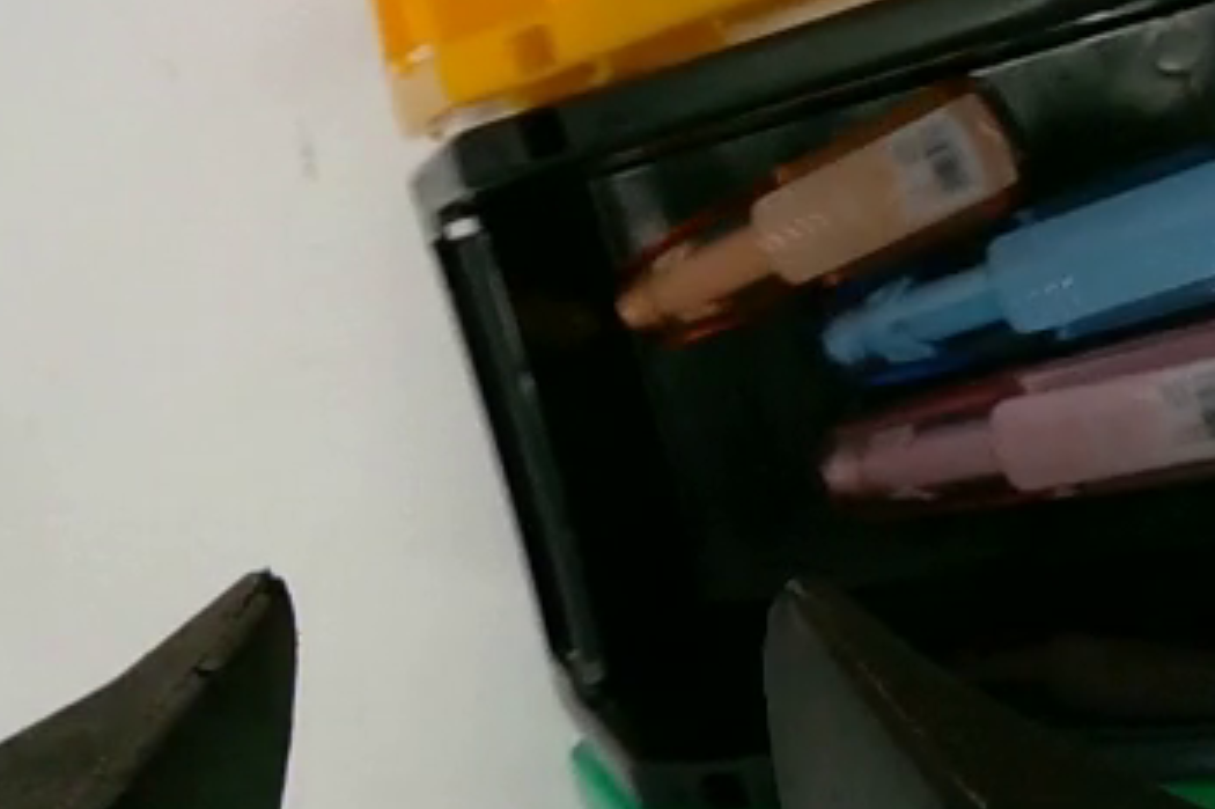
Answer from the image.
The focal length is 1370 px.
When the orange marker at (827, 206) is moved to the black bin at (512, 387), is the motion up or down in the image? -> down
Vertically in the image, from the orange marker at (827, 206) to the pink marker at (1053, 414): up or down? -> down
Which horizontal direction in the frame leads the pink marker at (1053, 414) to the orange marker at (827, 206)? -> left
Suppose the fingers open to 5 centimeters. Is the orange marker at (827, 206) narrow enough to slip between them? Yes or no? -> yes
